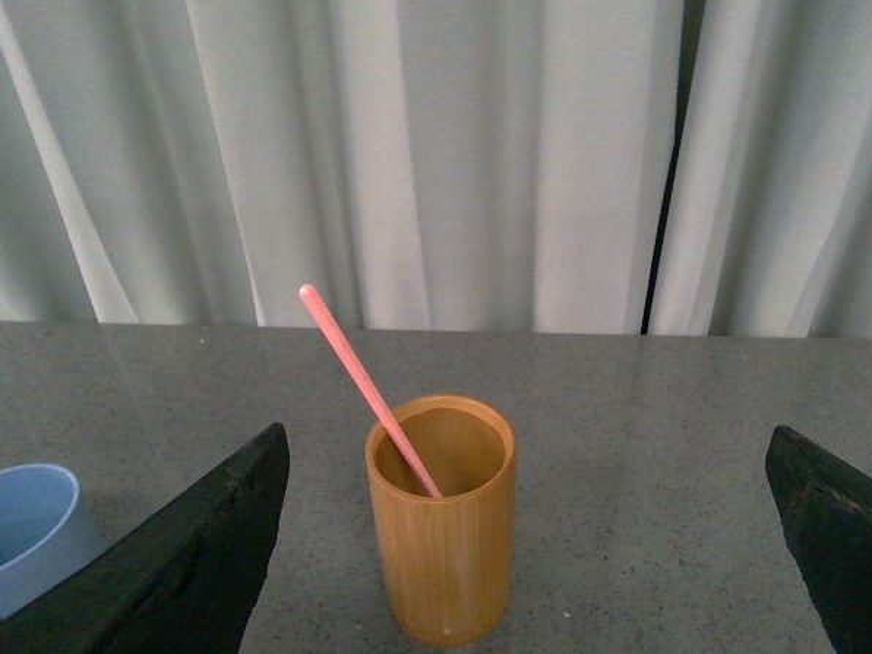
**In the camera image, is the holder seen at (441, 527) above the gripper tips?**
No.

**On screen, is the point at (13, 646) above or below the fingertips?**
The point at (13, 646) appears below the fingertips in the picture.

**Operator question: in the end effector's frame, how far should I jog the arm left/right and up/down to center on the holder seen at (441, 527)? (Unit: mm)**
Move the gripper 22 mm to the left and 166 mm down.

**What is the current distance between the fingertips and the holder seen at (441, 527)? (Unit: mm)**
Distance is 206 mm.

